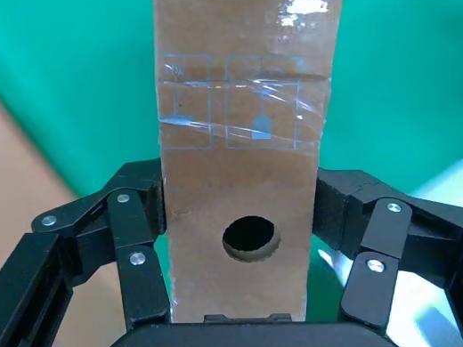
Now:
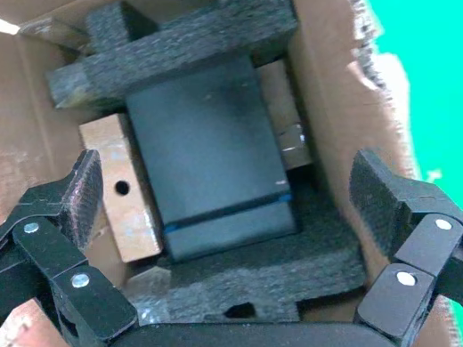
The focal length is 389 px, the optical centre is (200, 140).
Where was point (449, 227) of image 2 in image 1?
on the gripper
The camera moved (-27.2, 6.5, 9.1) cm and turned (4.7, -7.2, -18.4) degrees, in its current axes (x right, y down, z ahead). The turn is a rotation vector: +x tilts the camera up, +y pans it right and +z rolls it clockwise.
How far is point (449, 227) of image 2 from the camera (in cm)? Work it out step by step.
Match in image 1: it moves with the camera, so can't triangulate
Depth ≈ 10.5 cm
